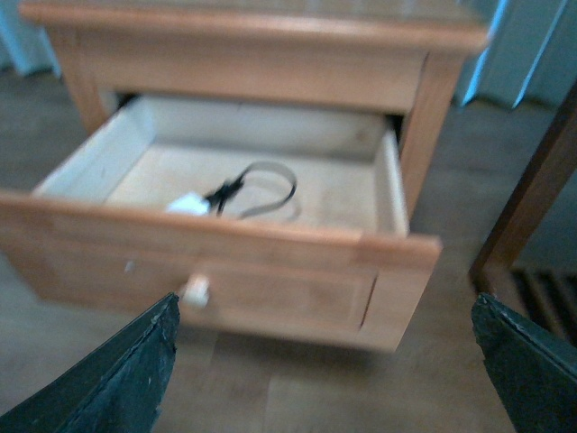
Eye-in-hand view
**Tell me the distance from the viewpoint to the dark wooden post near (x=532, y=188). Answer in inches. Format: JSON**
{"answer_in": 21.6}

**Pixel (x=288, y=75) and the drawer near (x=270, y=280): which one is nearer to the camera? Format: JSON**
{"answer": "drawer near (x=270, y=280)"}

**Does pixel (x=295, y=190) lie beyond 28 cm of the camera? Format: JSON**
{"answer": true}

